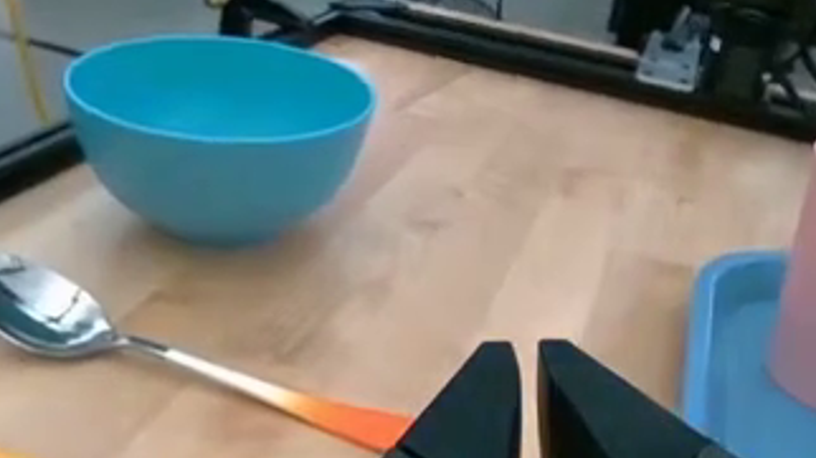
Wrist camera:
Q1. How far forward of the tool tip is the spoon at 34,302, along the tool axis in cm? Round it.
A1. approx. 21 cm

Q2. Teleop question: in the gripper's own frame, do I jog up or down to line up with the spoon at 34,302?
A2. down

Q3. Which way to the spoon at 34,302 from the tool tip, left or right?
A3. left

